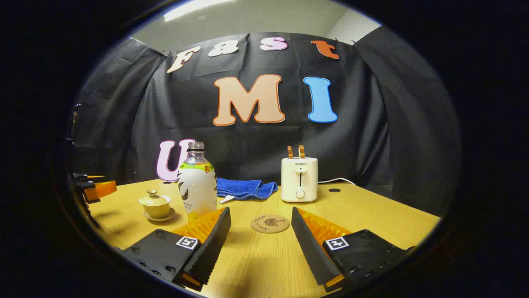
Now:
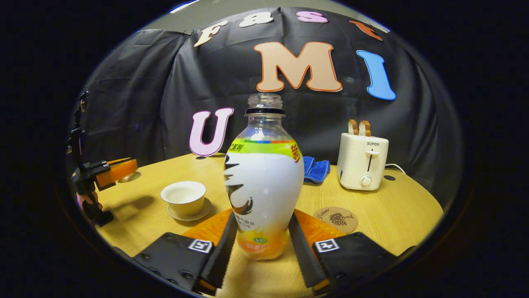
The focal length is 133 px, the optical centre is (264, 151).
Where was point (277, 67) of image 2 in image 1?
[231, 102]
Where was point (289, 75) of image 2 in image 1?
[240, 110]
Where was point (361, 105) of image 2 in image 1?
[304, 130]
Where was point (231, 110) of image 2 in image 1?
[193, 141]
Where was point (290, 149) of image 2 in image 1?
[203, 167]
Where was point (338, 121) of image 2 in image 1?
[283, 147]
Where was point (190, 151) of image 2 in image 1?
[157, 177]
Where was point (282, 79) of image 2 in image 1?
[234, 114]
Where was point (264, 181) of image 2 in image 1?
[192, 182]
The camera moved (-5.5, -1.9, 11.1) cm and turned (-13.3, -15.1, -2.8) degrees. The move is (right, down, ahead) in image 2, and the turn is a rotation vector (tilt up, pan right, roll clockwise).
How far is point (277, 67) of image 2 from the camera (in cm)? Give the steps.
Match in image 1: (231, 102)
Lens distortion: too large to triangulate
Depth by eye: about 48.7 cm
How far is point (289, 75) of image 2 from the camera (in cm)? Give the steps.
Match in image 1: (240, 110)
Lens distortion: too large to triangulate
Depth by eye: about 49.3 cm
